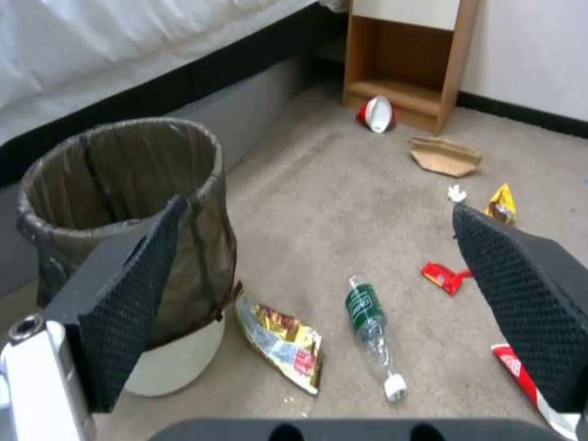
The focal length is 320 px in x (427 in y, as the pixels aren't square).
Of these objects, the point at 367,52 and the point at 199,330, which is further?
the point at 367,52

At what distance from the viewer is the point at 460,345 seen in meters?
0.546

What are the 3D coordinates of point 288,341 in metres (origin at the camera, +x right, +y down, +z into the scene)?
(-0.010, 0.151, 0.520)

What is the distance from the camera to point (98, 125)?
0.602 meters

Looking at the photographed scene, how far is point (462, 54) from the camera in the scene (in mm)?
1127

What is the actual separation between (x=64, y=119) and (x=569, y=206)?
1177 millimetres

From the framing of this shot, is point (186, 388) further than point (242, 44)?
No

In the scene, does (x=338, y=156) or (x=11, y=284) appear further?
(x=338, y=156)

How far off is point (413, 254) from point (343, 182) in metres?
0.274

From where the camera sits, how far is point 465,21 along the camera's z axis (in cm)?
102.4

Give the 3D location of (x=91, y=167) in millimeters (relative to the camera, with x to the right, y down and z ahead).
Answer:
(-307, -61, 476)

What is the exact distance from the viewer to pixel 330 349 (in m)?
0.540

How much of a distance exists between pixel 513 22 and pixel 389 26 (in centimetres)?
43.9

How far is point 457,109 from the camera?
128.0 cm

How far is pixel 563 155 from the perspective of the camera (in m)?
1.026

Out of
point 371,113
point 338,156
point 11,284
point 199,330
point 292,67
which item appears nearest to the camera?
point 199,330

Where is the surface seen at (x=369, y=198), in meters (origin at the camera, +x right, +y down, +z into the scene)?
(0.203, -0.045, 0.852)

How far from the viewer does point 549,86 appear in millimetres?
1114

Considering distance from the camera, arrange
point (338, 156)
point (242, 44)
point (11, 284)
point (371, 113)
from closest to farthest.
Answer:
point (11, 284)
point (242, 44)
point (338, 156)
point (371, 113)

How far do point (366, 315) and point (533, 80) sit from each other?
1091 mm

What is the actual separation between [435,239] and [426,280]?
122 mm

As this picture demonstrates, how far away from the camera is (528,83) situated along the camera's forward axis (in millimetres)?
1147

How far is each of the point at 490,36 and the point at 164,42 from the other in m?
1.150
